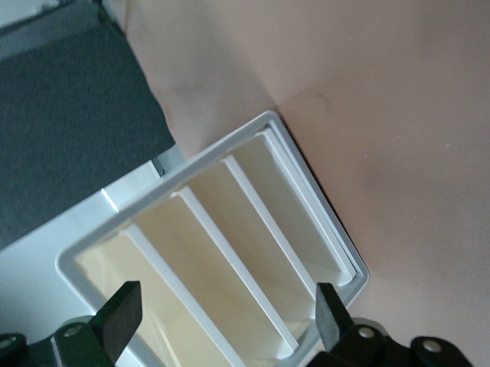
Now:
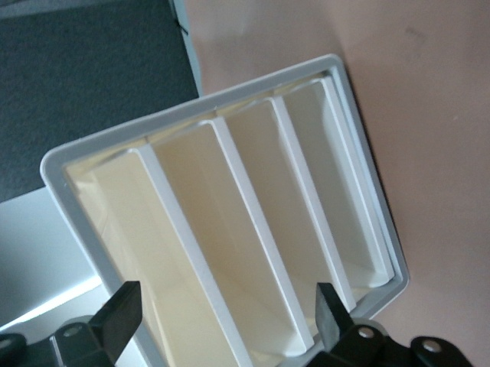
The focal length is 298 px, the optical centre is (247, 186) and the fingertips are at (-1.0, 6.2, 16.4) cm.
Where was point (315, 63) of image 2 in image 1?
[255, 122]
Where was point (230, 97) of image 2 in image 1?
[191, 169]
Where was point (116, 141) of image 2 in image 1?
[109, 229]
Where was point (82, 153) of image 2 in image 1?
[85, 245]
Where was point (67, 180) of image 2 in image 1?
[77, 267]
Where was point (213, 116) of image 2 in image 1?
[181, 187]
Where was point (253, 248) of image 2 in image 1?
[233, 279]
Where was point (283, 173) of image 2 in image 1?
[247, 213]
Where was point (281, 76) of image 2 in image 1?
[229, 141]
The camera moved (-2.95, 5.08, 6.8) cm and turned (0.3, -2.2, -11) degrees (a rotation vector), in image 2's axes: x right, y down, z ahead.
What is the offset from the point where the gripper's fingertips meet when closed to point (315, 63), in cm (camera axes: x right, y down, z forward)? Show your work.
In image 1: (255, 122)
Lens distortion: small
Without the rotation = (255, 122) rotated by (-0.3, 2.2, 11) degrees = (278, 127)
Disparity in y = 127 - 63 = 64 px
Pixels from centre = 127 - 186 = -59 px
Depth = (focal length × move down - pixels from centre × move ahead) / disparity = (298 × 5.08 - (-59) × 6.8) / 64 = (1513.84 - (-401.2)) / 64 = 1915.04 / 64 = 29.9 cm
Right of the camera = (x - centre x) × depth / focal length = (315 - 247) × 29.9 / 298 = 6.8 cm
Down from the camera = (y - centre y) × depth / focal length = (63 - 186) × 29.9 / 298 = -12.3 cm
From the fingertips = (right, down, depth) - fingertips = (6.8, -12.3, 29.9) - (-1.0, 6.2, 16.4) = (7.8, -18.5, 13.5) cm
Is that point where the fingertips would close? no
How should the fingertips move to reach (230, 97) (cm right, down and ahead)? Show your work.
In image 1: (191, 169)
Lens distortion: small
Without the rotation = (191, 169) rotated by (-0.3, 2.2, 11) degrees = (207, 161)
Disparity in y = 161 - 97 = 64 px
Pixels from centre = 161 - 186 = -25 px
Depth = (focal length × move down - pixels from centre × move ahead) / disparity = (298 × 5.08 - (-25) × 6.8) / 64 = (1513.84 - (-170)) / 64 = 1683.84 / 64 = 26.3 cm
Right of the camera = (x - centre x) × depth / focal length = (230 - 247) × 26.3 / 298 = -1.5 cm
Down from the camera = (y - centre y) × depth / focal length = (97 - 186) × 26.3 / 298 = -7.9 cm
From the fingertips = (right, down, depth) - fingertips = (-1.5, -7.9, 26.3) - (-1.0, 6.2, 16.4) = (-0.5, -14.1, 9.9) cm
Is that point where the fingertips would close? no
